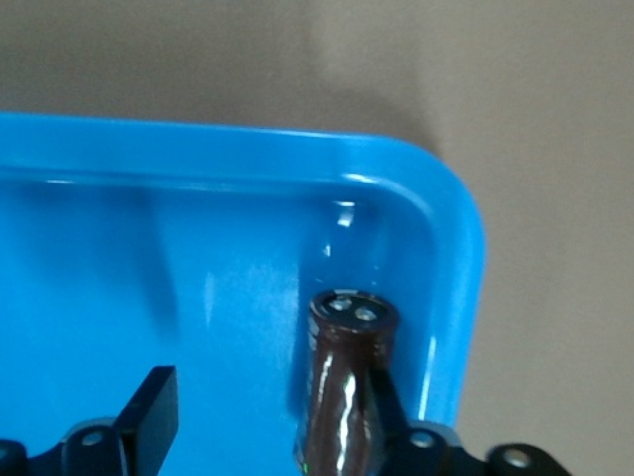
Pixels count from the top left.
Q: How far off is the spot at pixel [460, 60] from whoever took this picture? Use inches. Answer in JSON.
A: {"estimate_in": 6}
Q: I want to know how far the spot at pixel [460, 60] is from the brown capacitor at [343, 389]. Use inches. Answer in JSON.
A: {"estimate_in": 4}
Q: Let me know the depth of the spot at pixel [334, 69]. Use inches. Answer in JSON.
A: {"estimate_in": 6}
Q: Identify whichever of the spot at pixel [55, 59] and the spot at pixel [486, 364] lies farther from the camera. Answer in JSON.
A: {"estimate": "spot at pixel [486, 364]"}
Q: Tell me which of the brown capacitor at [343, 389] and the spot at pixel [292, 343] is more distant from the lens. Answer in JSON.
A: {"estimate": "spot at pixel [292, 343]"}
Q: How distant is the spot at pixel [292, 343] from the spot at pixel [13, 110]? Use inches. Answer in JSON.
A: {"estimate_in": 5}
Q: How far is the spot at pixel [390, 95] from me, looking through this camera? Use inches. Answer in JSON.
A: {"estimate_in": 6}
